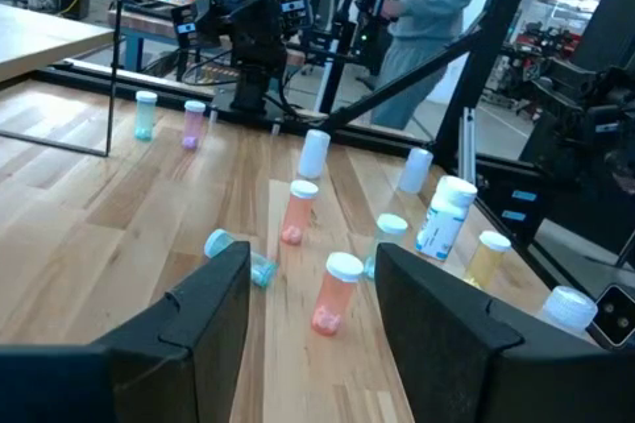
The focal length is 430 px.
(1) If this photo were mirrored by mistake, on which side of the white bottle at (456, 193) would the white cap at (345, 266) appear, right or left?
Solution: Right.
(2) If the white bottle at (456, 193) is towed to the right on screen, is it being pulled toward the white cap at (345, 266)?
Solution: No.
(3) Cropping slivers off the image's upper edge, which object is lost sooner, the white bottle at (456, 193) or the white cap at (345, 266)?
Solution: The white bottle.
